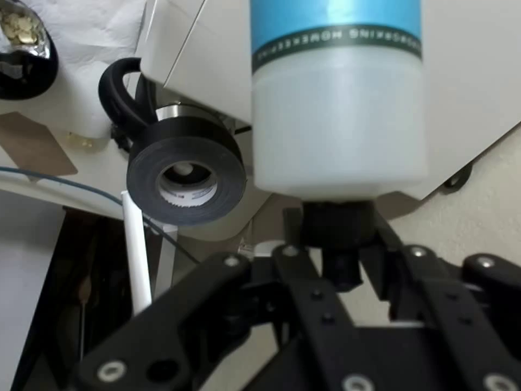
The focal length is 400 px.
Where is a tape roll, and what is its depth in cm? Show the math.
Pixel: (185, 174)
Endpoints: (127, 171), (245, 171)
Span in pixels = 245 - 127 = 118 px
Real span ≈ 14.5 cm
Distance from the camera = focal length · real span / span in pixels = 400 · 14.5 / 118 = 49.2 cm
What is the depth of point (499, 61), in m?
0.37
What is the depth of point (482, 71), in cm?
37.8
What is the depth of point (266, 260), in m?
0.13
